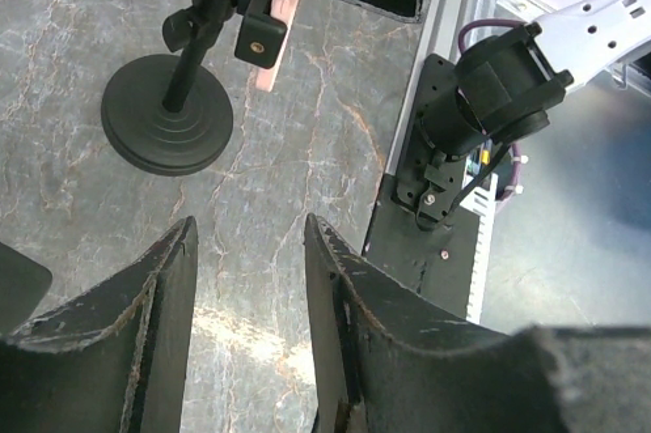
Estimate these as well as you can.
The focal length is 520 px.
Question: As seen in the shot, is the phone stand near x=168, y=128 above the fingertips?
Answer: yes

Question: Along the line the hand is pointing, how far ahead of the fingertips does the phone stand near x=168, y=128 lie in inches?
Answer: 8.2

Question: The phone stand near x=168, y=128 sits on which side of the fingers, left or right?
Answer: left

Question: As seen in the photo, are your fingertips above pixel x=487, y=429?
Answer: yes

